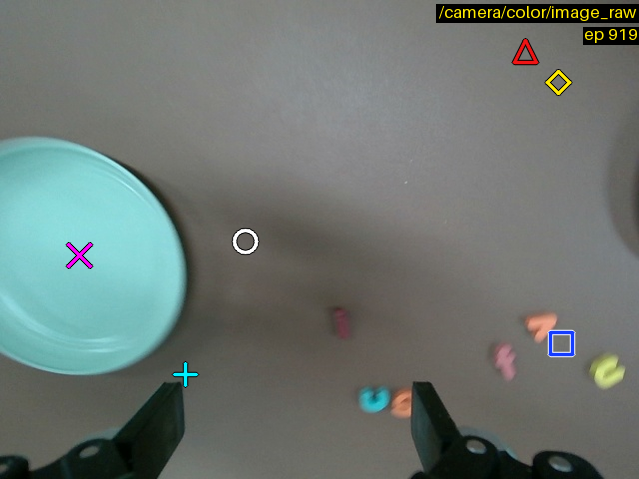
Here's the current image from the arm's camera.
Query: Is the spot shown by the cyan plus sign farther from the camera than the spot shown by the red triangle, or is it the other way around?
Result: the spot shown by the cyan plus sign
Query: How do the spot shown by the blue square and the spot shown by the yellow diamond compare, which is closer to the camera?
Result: the spot shown by the yellow diamond
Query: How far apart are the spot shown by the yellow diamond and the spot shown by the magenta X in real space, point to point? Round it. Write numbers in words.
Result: forty-three centimetres
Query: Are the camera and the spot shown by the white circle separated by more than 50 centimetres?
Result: no
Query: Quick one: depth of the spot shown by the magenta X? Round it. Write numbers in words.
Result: thirty-four centimetres
